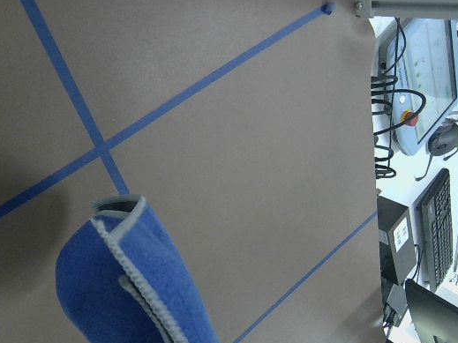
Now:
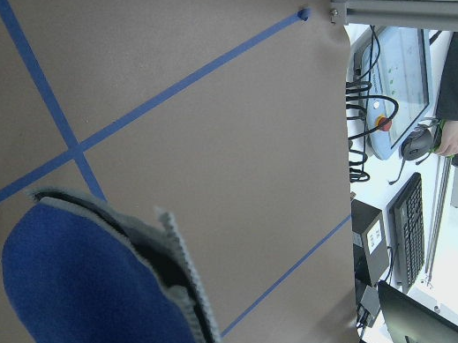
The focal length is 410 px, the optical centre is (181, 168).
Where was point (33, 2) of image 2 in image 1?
[60, 2]
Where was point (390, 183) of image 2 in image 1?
[417, 180]
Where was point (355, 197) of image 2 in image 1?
[380, 193]
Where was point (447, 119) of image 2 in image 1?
out of view
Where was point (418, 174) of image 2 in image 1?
[446, 169]
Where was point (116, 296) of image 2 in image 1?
hidden
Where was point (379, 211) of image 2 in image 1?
[406, 208]
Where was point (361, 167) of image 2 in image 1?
[387, 163]
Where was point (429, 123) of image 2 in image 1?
[457, 117]
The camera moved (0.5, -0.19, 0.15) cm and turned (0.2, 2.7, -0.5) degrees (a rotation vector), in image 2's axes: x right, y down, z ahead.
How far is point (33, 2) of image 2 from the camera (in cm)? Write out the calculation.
Same point in image 1: (60, 2)
Lens distortion: small
With the camera's turn undone = (60, 2) rotated by (-0.2, -2.7, 0.5) degrees = (40, 0)
Shift in x = 40 - 33 = 7 px, too small to triangulate
Depth by eye ≈ 31.7 cm
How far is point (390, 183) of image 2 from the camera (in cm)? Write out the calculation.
Same point in image 1: (417, 180)
Lens distortion: small
With the camera's turn undone = (417, 180) rotated by (-0.2, -2.7, 0.5) degrees = (392, 183)
Shift in x = 392 - 390 = 2 px, too small to triangulate
Depth by eye ≈ 105.2 cm
